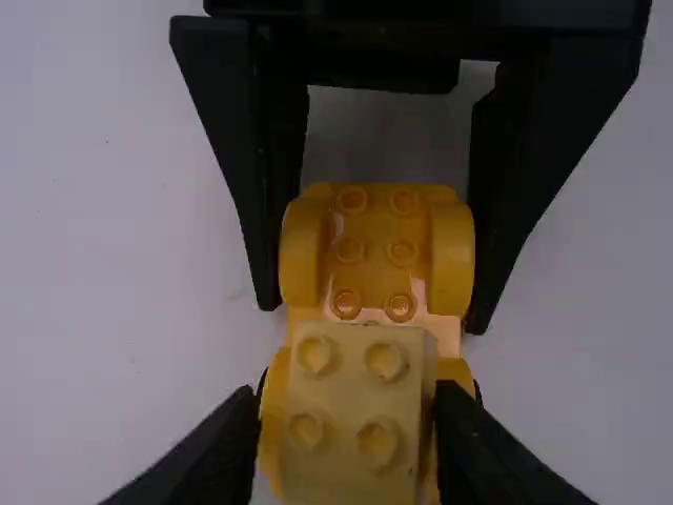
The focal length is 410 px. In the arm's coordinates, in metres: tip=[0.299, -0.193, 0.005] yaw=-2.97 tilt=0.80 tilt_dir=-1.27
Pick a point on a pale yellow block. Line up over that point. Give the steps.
Pale yellow block: pixel (351, 416)
Going straight down, the gripper lands at: (347, 405)
Error right in the picture ≈ 0.003 m
Error up in the picture ≈ -0.001 m
Picture right, in the arm's axes = (cos(yaw), sin(yaw)) = (cos(-2.97), sin(-2.97)) = (-0.985, -0.171)
Picture up, in the arm's axes = (-sin(yaw), cos(yaw)) = (0.171, -0.985)
Move = error right × picture right + error up × picture up = 0.003 × (-0.985, -0.171) + (-0.001) × (0.171, -0.985) = (-0.003, 0.000) m
Goal = tip + move = (0.299, -0.193) + (-0.003, 0.000) = (0.296, -0.193) m
Length of the move = √((-0.003)² + 0.000²) = 0.003 m
Lined up already (within 0.02 m)? 0.003 < 0.02, so yes
